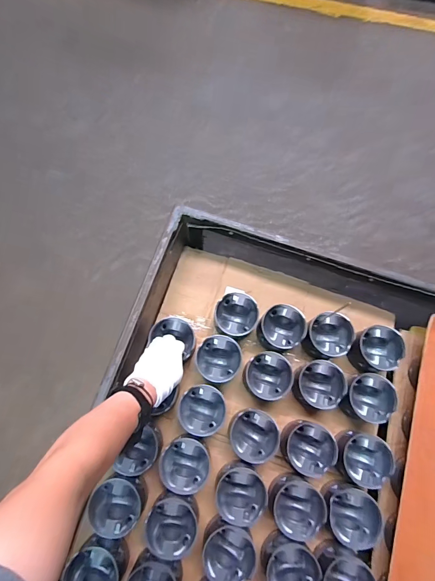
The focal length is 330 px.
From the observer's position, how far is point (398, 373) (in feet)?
2.337

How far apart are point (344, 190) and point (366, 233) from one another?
0.210 metres

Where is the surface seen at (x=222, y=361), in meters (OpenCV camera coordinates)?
(0.010, 0.144, 0.676)

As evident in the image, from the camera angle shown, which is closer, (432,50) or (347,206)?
(347,206)

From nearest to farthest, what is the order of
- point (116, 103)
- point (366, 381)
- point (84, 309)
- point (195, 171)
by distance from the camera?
point (366, 381) < point (84, 309) < point (195, 171) < point (116, 103)

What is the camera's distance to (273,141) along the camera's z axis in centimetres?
152.2

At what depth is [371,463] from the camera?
0.620 m

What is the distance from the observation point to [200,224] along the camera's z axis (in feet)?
2.234

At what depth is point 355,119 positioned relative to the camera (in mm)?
1545

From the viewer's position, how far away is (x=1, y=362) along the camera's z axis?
1.238m

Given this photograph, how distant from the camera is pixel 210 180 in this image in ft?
4.826

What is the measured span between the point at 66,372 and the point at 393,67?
89.51 inches

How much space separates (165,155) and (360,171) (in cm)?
85.7

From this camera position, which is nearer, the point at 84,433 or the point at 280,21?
the point at 84,433

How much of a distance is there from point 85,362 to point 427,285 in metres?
1.219

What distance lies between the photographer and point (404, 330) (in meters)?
0.752

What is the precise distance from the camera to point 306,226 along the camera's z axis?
4.662ft

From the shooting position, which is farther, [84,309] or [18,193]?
[18,193]

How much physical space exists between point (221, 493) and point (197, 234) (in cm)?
51.5

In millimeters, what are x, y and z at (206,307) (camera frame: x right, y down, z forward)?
(-25, 37, 744)

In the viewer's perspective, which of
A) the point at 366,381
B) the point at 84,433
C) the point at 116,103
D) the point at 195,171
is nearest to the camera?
the point at 84,433

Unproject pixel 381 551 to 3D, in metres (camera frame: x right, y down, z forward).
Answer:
(0.291, 0.462, 0.594)

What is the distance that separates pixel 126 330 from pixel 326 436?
411mm
